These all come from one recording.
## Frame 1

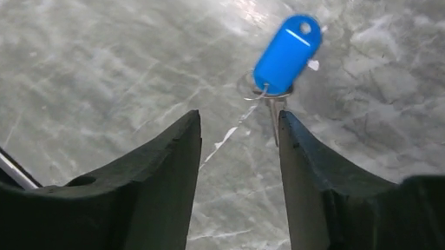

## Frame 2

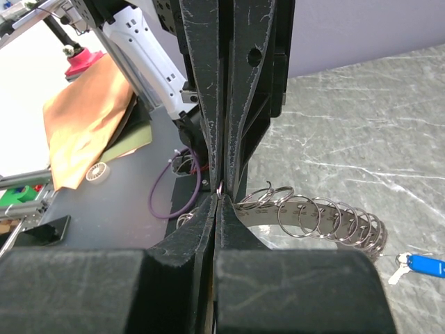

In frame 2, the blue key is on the right.
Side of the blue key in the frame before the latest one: right.
